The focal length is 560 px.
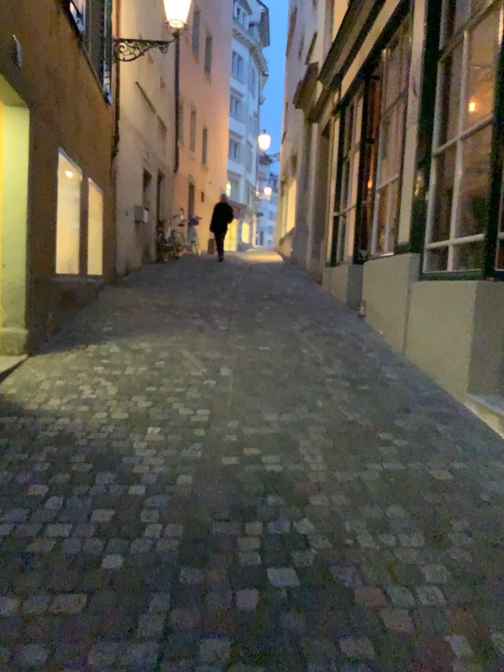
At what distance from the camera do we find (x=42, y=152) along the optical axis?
15.5 ft

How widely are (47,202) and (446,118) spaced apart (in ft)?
11.1

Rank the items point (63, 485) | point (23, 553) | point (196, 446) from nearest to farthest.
point (23, 553), point (63, 485), point (196, 446)

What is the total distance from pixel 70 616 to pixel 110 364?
8.95 feet

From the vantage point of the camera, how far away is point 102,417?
3.17m

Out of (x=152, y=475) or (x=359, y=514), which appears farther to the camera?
(x=152, y=475)

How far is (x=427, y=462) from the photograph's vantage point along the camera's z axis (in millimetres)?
2676

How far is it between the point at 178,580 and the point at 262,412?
162cm

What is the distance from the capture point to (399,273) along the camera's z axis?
16.0ft

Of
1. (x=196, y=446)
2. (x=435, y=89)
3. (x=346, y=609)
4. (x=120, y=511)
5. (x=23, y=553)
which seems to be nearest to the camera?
(x=346, y=609)

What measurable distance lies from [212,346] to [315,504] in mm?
2733

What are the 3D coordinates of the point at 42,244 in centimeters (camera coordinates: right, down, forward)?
(-180, -73, 482)

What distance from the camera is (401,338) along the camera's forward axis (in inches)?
185

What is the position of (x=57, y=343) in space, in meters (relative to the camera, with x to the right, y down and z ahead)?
(-1.69, 0.13, 4.89)

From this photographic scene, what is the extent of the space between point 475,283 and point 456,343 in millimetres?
413

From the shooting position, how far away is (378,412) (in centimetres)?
335

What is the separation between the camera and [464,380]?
11.6ft

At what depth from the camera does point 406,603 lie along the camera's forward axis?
173 cm

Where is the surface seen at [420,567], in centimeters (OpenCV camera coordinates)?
(57, 81, 190)

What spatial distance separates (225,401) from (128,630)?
200cm

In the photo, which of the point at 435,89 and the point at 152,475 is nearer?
the point at 152,475

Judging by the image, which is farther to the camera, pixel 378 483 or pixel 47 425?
pixel 47 425

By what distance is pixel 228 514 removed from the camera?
220 cm
